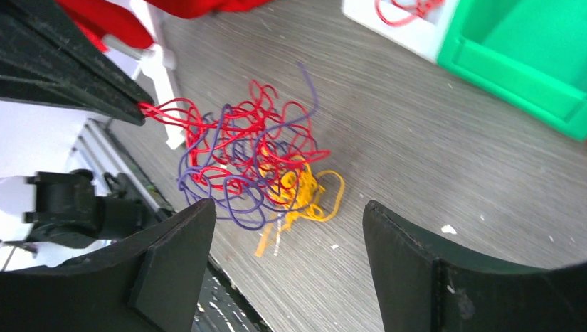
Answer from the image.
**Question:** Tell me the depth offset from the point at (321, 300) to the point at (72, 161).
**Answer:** 13.7 inches

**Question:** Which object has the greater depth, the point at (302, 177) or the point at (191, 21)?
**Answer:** The point at (191, 21)

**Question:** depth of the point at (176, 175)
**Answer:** 18.3 inches

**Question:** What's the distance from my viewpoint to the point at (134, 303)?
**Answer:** 2.9 inches

